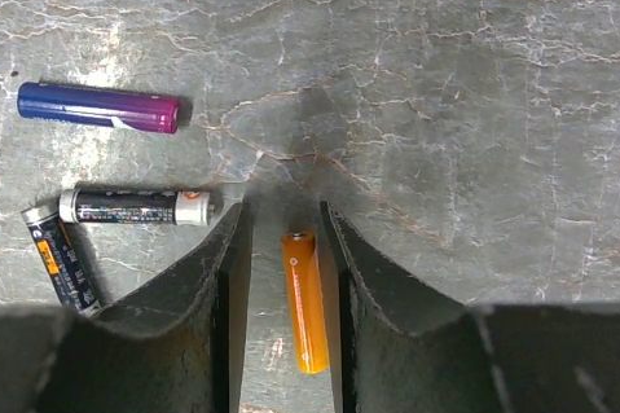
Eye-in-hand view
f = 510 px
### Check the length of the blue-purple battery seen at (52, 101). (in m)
approx. 0.043m

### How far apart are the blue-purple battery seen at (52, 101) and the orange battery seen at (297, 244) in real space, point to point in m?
approx. 0.079m

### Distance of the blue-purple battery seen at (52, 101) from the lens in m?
approx. 0.137m

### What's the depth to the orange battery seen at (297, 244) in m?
approx. 0.149m

